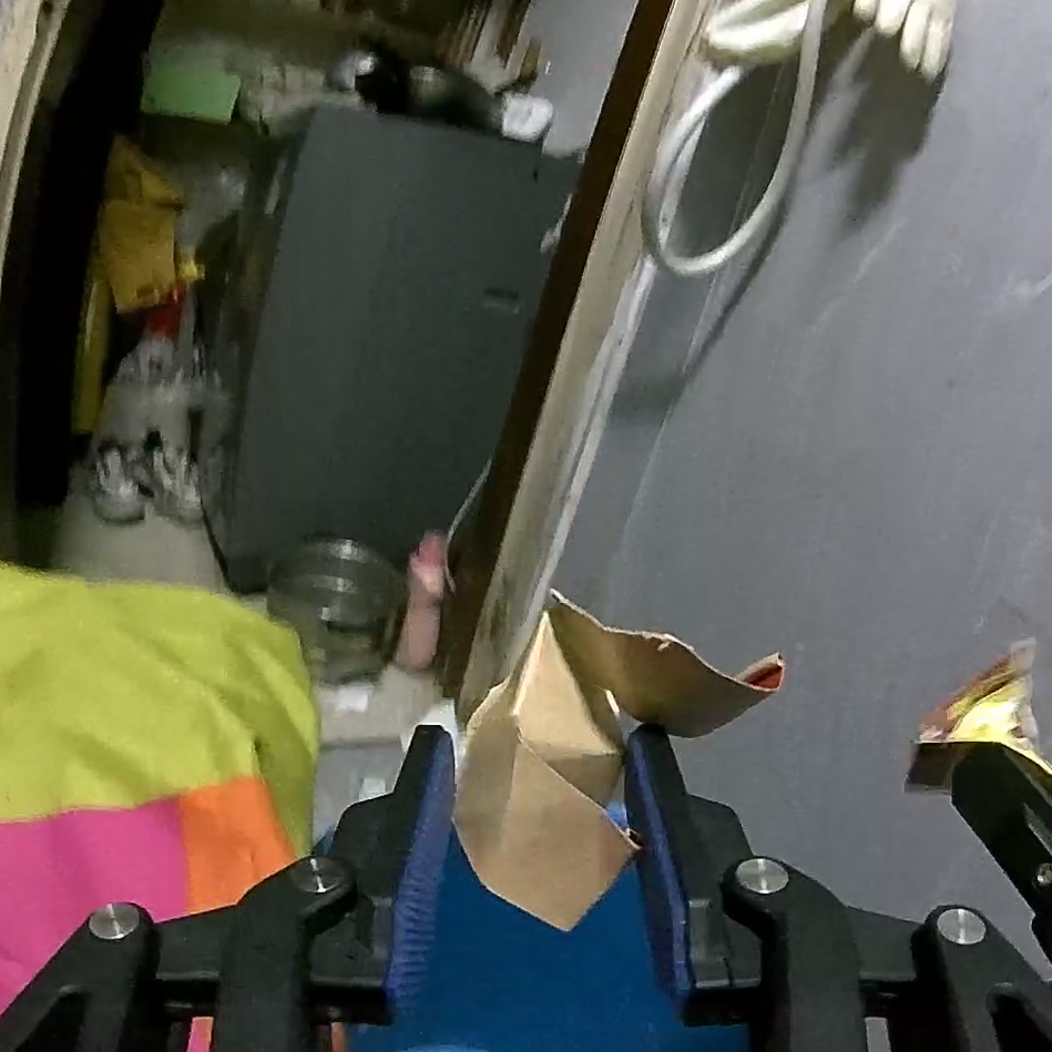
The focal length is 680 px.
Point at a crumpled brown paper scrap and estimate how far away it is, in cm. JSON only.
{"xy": [530, 780], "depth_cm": 10.9}
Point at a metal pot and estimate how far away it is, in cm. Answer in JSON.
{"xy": [336, 592], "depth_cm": 103.5}
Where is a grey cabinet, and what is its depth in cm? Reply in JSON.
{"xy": [397, 326], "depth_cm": 101.3}
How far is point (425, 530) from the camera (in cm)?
122.0
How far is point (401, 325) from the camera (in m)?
1.017
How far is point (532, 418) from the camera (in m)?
0.859
